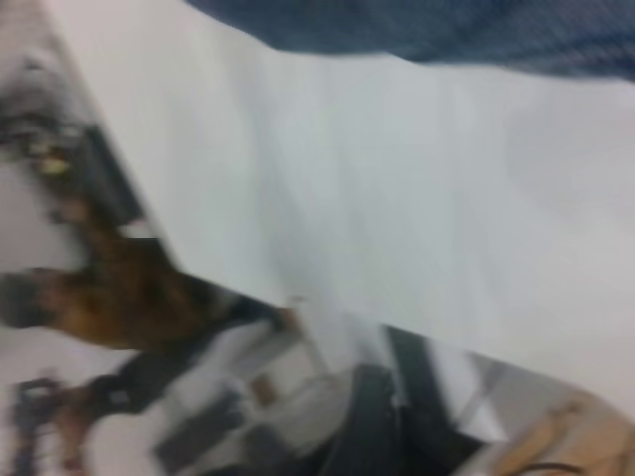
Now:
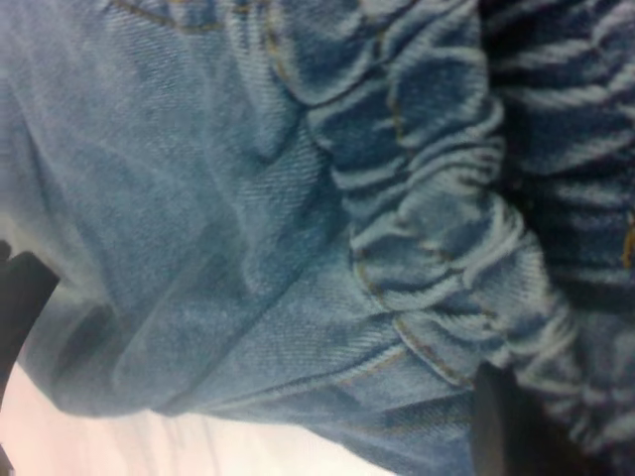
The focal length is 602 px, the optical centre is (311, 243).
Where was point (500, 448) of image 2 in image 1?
on the gripper
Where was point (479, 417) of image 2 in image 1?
on the gripper
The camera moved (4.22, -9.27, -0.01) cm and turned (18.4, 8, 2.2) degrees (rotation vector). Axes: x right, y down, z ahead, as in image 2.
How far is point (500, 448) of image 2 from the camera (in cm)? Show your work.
Match in image 1: it moves with the camera, so can't triangulate
Depth by eye ≈ 9.1 cm
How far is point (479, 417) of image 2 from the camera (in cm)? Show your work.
Match in image 1: it moves with the camera, so can't triangulate
Depth by eye ≈ 10.3 cm
